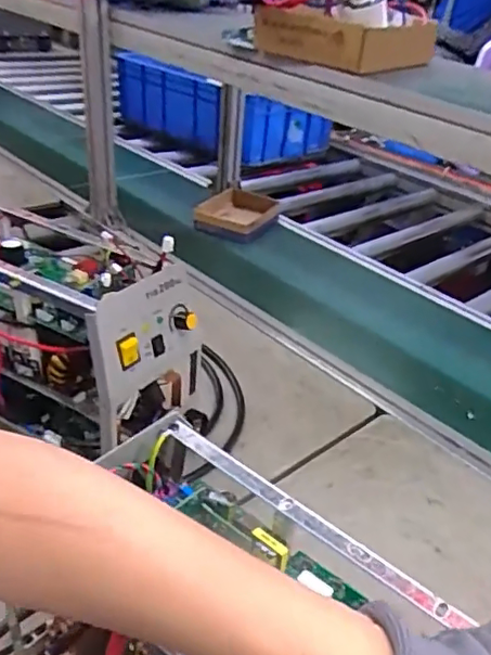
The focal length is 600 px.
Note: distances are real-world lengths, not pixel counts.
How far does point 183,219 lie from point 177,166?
1.472ft

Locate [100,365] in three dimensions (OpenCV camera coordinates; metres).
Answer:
(-0.138, 0.037, 0.587)

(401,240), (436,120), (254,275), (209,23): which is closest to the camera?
(436,120)

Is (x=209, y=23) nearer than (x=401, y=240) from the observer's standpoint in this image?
Yes

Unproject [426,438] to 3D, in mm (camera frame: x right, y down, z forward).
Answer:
(242, 149, 789)

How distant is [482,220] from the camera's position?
65.13 inches

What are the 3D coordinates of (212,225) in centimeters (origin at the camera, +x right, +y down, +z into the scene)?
(-6.8, -22.1, 132.6)

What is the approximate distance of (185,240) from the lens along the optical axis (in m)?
1.298

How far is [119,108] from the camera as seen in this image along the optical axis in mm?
2207

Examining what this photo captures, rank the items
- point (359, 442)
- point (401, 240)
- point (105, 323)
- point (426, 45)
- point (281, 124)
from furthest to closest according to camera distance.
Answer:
point (281, 124) → point (401, 240) → point (426, 45) → point (359, 442) → point (105, 323)

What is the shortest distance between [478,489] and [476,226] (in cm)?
110.9

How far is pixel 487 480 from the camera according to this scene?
2.429 feet

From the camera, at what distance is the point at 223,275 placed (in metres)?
1.194

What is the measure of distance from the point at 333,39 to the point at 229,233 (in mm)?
587

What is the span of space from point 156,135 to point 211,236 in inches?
37.06

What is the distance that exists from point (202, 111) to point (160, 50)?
2.929 feet

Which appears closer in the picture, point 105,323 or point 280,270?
point 105,323

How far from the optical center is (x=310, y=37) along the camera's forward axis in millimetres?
793

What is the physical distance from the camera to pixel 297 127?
1.789m

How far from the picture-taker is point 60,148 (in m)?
1.754

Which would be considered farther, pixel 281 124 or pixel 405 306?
pixel 281 124

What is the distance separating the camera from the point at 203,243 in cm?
129.6

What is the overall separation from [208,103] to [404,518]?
5.039 ft
